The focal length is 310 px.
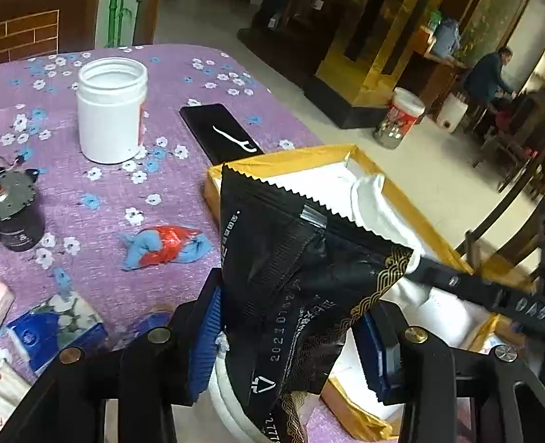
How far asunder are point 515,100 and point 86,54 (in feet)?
10.864

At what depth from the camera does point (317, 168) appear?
0.404m

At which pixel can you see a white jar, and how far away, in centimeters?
[112, 111], 27.5 centimeters

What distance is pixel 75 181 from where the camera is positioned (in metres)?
0.294

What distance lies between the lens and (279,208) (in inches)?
3.63

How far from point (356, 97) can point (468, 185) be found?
1.288m

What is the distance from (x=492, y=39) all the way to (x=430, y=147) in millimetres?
2063

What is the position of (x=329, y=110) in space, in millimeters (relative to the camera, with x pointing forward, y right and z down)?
(2205, 425, -823)

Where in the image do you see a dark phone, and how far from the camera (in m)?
(219,133), 0.416 m

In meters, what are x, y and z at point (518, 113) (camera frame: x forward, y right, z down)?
(2.100, 2.265, -0.944)

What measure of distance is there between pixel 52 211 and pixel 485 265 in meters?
1.125

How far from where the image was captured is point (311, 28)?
2784mm

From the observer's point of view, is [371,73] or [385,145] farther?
[385,145]

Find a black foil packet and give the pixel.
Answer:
[302, 268]

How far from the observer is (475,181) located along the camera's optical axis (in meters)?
2.461

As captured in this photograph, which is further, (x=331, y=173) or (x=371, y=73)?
(x=371, y=73)

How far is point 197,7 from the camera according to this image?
3.466 m

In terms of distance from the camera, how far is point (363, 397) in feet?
0.773

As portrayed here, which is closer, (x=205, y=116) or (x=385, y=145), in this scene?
(x=205, y=116)

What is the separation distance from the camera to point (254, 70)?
8.025ft
